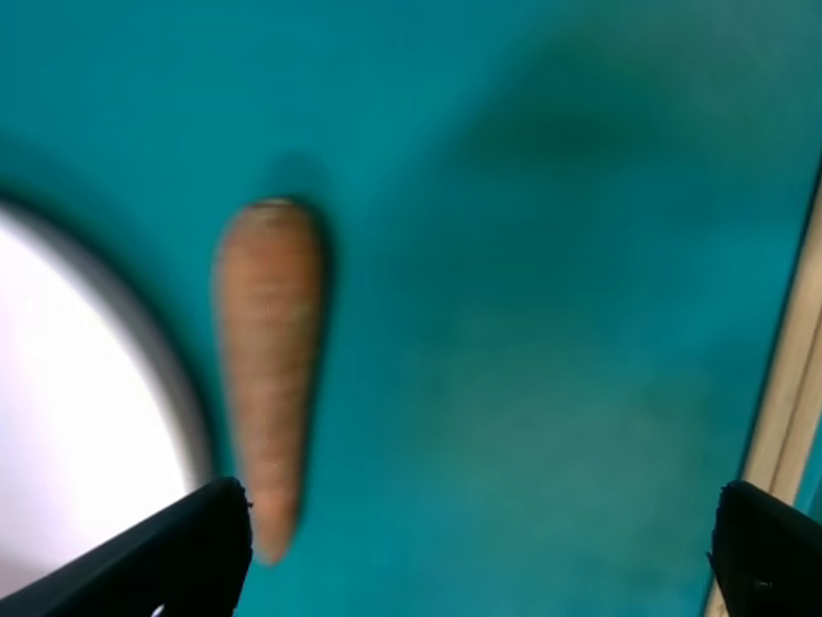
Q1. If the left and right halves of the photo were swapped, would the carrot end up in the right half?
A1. yes

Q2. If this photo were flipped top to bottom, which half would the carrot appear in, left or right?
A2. left

